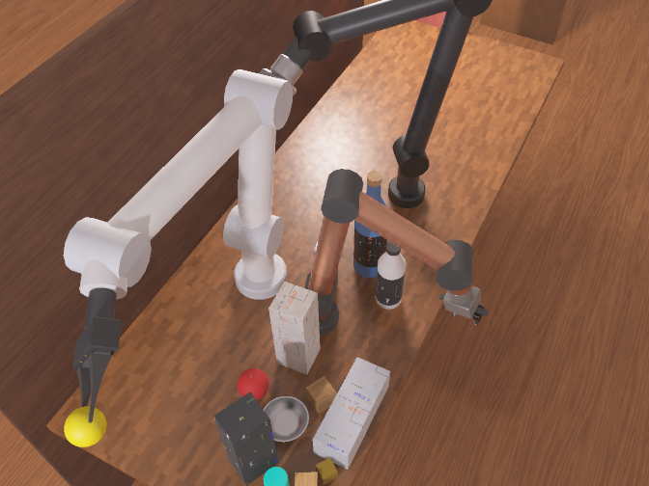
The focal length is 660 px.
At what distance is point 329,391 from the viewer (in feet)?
4.36

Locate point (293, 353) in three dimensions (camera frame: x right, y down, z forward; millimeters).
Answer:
(-63, 224, 1351)

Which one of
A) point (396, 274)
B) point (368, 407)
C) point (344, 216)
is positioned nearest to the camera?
point (344, 216)

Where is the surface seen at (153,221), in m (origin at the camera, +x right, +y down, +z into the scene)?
(-0.281, -0.036, 1.102)

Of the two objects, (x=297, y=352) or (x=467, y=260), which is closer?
(x=467, y=260)

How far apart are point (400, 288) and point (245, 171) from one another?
0.43 meters

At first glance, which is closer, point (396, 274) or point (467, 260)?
point (467, 260)

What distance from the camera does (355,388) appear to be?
1.30 metres

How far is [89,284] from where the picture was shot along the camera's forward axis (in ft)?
3.41

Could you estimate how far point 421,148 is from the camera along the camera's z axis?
61.07 inches

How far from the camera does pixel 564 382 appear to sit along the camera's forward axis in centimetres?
225.6

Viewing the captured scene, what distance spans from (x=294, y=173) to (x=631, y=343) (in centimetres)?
142.6

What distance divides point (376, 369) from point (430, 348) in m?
1.07

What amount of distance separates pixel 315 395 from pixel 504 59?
1.30 meters

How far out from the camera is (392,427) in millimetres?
2169

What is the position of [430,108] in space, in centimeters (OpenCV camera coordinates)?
(23.4, -29.8, 146.1)

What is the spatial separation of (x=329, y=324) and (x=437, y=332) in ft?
3.42

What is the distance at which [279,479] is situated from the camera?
1.20 meters

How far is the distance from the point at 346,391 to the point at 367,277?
337 millimetres

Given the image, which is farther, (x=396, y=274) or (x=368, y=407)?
(x=396, y=274)

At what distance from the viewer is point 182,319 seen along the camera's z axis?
149.3cm

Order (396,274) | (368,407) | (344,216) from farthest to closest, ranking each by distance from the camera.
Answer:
(396,274)
(368,407)
(344,216)

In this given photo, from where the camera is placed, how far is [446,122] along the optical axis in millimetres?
1889
